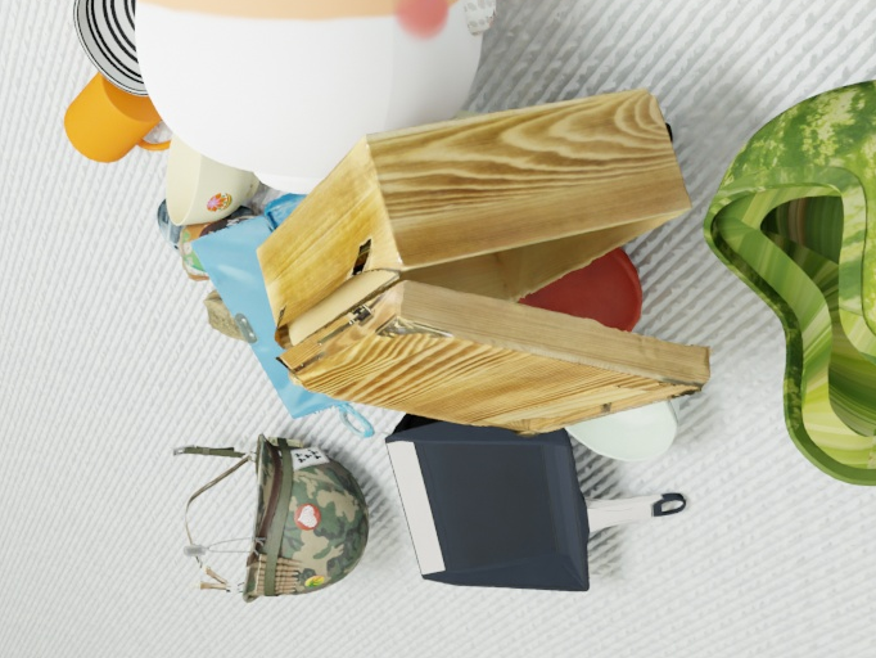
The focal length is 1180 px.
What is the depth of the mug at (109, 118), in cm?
121.1
